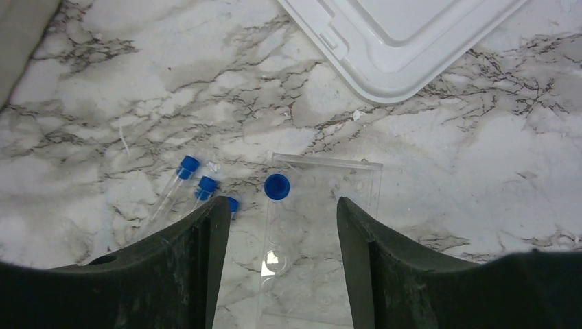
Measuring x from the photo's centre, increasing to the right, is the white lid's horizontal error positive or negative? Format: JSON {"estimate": "positive"}
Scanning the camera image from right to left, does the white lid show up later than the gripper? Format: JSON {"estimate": "no"}
